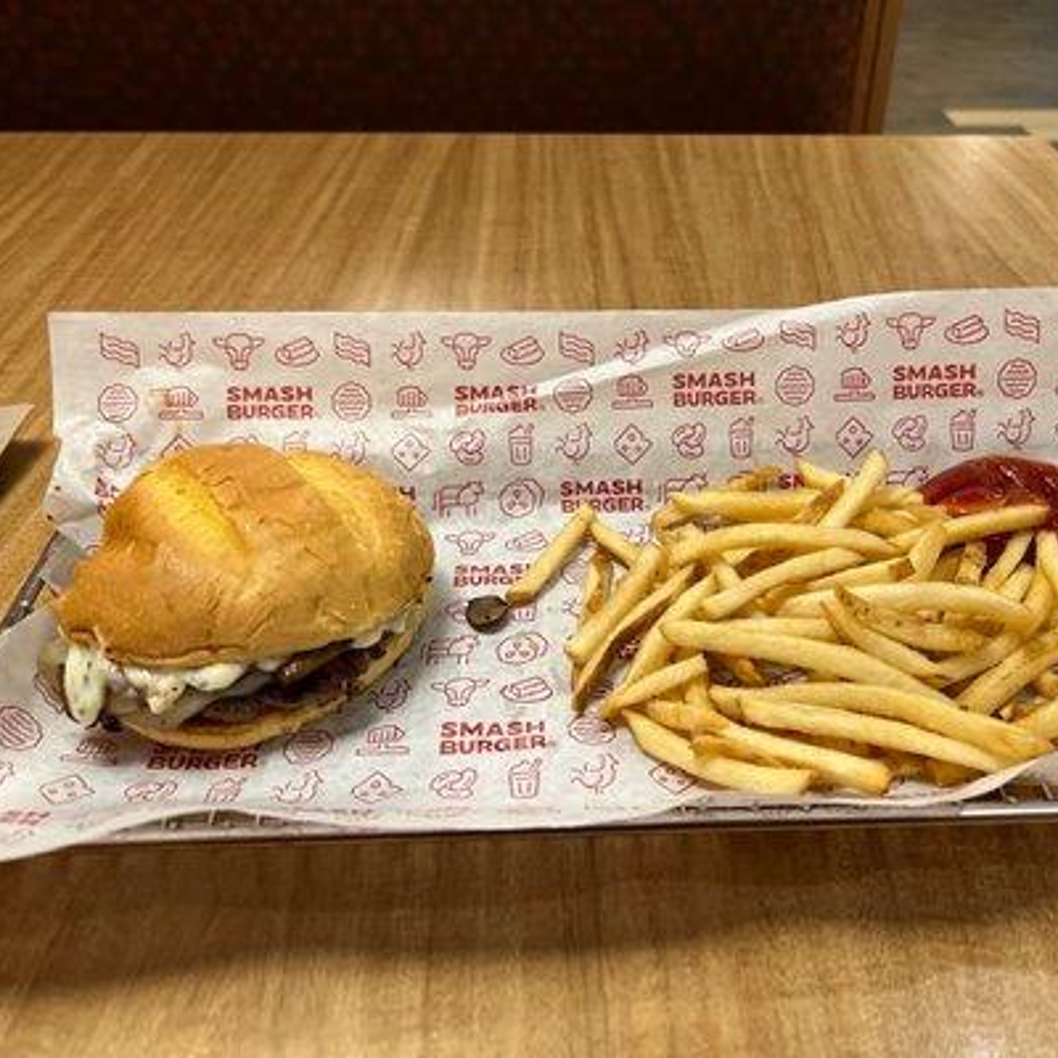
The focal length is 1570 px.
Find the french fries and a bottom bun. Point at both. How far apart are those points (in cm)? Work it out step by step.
French fries: pixel (847, 638), depth ~ 46.1 cm
Bottom bun: pixel (289, 715), depth ~ 47.0 cm
Difference in the image plane ~ 16.7 cm
Depth difference = 47.0 - 46.1 = 0.9 cm
Distance = sqrt(difference in the image plane**2 + depth difference**2) = sqrt(16.7**2 + 0.9**2) = 16.7 cm
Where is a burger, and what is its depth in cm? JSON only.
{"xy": [239, 596], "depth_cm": 46.3}
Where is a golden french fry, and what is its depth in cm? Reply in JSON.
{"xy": [903, 712], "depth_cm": 44.3}
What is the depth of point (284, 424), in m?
0.571
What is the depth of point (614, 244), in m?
0.763
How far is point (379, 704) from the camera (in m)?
0.498
